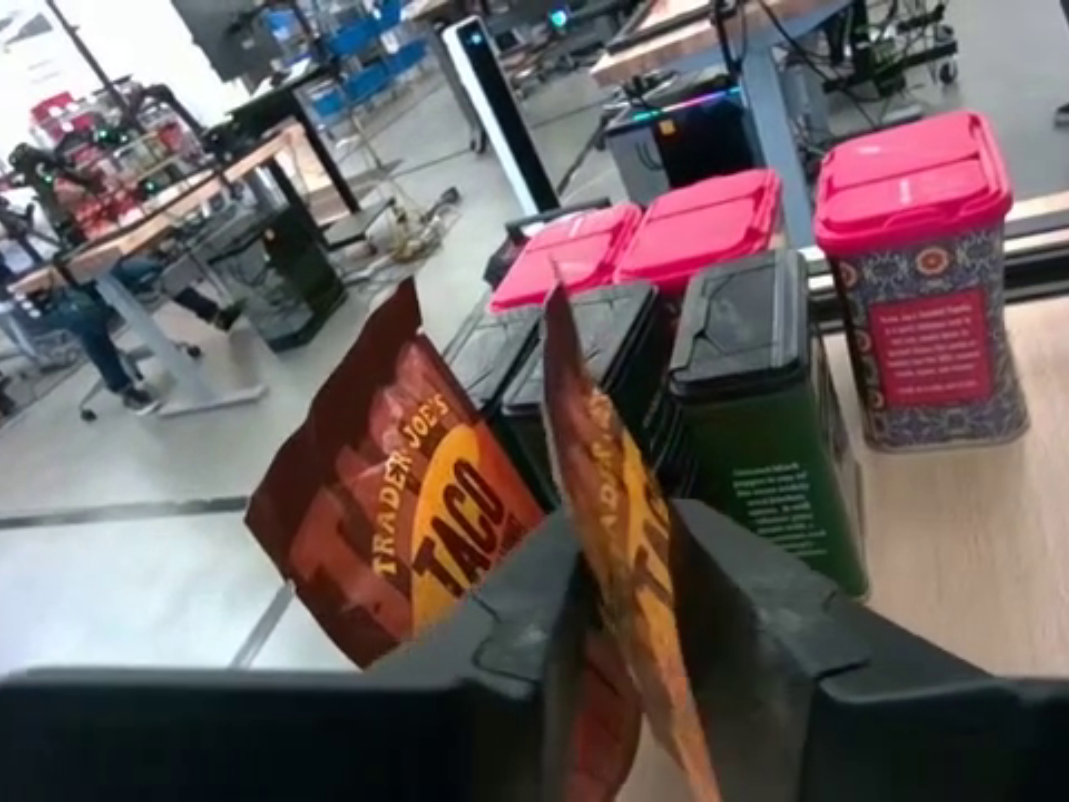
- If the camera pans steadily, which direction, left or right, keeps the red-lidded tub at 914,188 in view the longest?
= right
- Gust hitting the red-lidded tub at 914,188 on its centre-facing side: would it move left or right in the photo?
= right
